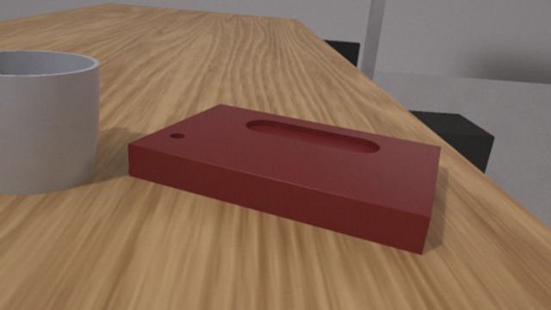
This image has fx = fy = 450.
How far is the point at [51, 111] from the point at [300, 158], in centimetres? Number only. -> 16.7
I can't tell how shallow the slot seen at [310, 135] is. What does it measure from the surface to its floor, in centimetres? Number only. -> 0.6
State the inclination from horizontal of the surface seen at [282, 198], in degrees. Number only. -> 90
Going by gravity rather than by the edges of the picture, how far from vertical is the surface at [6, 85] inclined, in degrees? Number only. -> 1
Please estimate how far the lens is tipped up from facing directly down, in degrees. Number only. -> 69
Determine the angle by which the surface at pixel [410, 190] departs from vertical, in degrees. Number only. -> 90
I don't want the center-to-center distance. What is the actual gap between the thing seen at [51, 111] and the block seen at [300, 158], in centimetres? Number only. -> 2.2
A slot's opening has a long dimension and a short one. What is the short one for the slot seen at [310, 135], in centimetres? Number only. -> 3.8
